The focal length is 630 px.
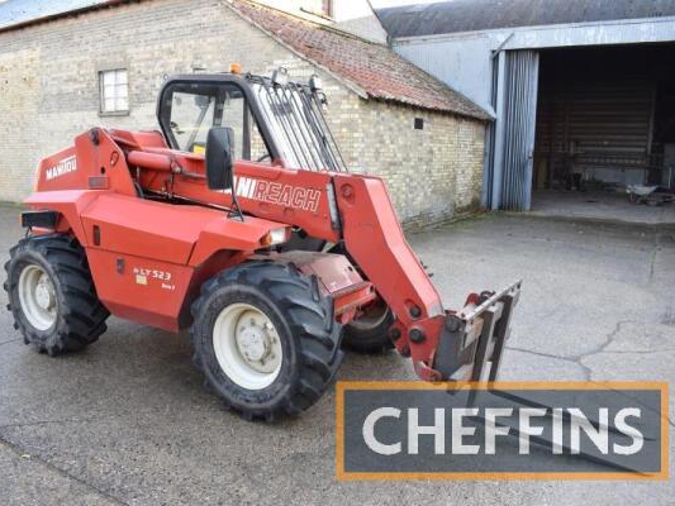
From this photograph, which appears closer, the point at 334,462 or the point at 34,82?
the point at 334,462

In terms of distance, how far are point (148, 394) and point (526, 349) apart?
124 inches

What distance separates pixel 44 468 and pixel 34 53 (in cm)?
1402

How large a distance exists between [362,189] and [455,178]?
10.7 meters

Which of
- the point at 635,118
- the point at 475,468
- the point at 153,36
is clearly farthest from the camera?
the point at 635,118

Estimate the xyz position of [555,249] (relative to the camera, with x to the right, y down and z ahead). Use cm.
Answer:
(368, -5, 1062)

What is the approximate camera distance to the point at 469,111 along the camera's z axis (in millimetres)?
14249

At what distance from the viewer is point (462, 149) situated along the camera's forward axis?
14388 mm

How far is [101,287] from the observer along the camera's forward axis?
15.1 ft

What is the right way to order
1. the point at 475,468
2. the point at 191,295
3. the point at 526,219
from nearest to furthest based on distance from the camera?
the point at 475,468 < the point at 191,295 < the point at 526,219

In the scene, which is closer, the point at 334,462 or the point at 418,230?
the point at 334,462

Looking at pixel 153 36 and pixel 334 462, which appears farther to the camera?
pixel 153 36

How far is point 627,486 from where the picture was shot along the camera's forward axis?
11.0ft

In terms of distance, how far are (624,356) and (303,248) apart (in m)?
2.90

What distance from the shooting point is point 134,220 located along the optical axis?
4.35 metres

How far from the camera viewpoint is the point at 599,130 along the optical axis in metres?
23.0

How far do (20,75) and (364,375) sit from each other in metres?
14.1

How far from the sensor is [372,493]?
3.20 m

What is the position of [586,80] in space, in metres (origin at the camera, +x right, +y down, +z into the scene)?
(9.10, -6.31, 22.97)

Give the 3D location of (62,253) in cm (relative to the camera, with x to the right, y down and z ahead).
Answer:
(-212, 0, 479)

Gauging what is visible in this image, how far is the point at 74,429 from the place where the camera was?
12.3 ft

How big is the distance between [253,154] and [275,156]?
0.24 metres

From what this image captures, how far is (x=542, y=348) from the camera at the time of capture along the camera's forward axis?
5.50 m
